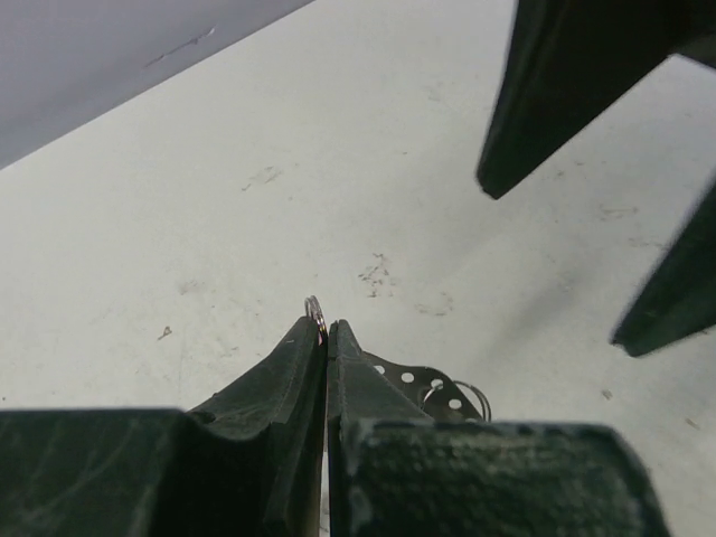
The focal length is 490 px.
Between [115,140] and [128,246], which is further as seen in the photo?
[115,140]

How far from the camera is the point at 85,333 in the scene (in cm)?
33.6

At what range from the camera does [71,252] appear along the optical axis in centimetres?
38.3

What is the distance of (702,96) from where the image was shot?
1.382ft

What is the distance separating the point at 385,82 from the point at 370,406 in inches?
17.56

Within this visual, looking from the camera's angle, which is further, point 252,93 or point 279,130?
point 252,93

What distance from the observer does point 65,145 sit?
0.468 meters

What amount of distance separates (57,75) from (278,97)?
238 mm

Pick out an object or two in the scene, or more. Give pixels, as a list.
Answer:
- keyring [316, 310]

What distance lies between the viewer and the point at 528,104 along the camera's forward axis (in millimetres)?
162

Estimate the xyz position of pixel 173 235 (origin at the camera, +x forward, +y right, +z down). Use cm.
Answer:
(38.3, -14.8, -2.6)

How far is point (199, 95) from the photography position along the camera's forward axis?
49.5cm

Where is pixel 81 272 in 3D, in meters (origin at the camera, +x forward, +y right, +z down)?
(0.370, -0.217, 0.003)

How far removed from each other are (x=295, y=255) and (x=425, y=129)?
0.170 metres

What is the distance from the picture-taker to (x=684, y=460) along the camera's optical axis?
25.7cm

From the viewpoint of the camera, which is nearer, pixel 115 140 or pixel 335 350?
pixel 335 350

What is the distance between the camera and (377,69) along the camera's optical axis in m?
0.491

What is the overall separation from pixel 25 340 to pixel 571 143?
0.447m
